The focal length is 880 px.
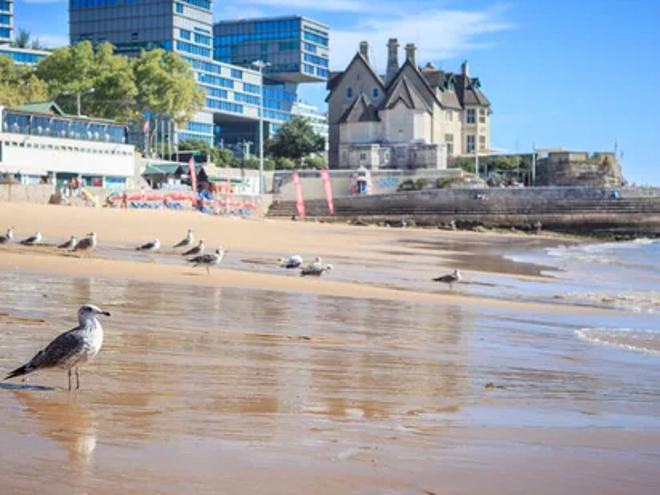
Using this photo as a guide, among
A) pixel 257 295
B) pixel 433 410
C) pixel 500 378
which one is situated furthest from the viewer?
pixel 257 295

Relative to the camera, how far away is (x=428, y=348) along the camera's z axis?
10114 millimetres

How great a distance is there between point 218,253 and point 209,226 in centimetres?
2225

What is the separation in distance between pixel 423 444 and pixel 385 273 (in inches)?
705

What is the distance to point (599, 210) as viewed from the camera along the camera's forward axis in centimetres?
7441

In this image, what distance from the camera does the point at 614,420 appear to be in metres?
6.60

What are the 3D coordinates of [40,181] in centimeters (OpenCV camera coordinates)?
(-2192, -498, 6587)

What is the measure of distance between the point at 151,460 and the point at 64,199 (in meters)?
48.0

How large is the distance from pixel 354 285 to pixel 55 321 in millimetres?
9185

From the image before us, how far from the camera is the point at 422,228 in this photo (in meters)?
68.5

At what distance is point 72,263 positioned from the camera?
18.3 meters

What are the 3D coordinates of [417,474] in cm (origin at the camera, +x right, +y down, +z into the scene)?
(46, 120, 466)

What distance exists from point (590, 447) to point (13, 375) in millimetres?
3952

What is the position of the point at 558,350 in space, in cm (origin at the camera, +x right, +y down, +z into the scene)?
(271, 122, 1062)

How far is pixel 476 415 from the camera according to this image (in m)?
6.43

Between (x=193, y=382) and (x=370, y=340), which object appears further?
(x=370, y=340)

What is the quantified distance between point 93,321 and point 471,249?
123ft

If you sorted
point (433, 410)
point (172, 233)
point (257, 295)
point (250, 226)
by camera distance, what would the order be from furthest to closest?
point (250, 226) → point (172, 233) → point (257, 295) → point (433, 410)

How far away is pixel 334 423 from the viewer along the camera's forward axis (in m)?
5.81

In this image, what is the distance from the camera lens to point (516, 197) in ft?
250

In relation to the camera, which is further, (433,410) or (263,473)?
(433,410)

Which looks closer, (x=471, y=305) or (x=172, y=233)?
(x=471, y=305)

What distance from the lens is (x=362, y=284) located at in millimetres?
18895
